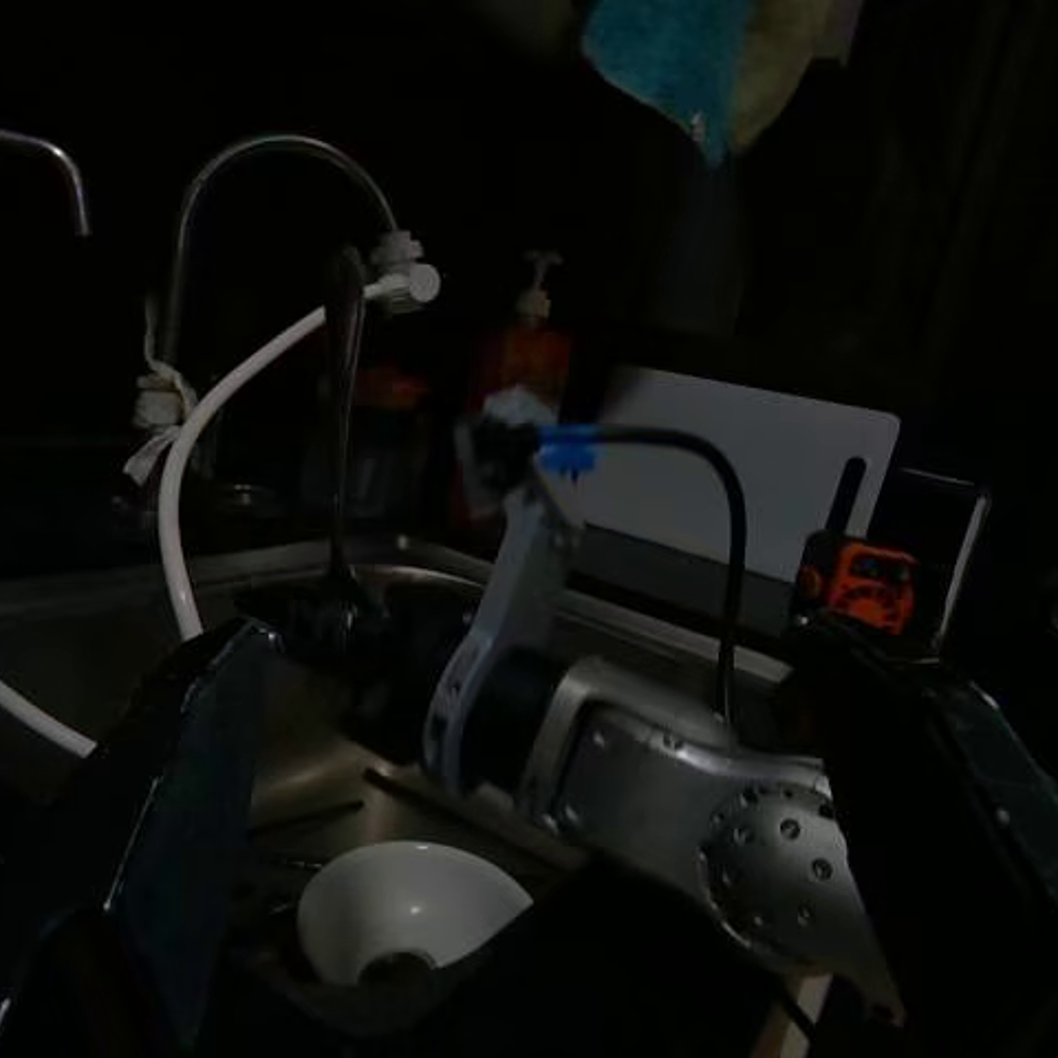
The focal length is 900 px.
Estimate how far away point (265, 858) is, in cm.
65.8
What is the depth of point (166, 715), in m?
0.082
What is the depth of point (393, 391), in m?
0.792
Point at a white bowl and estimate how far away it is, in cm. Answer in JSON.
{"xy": [391, 898], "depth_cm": 60.4}
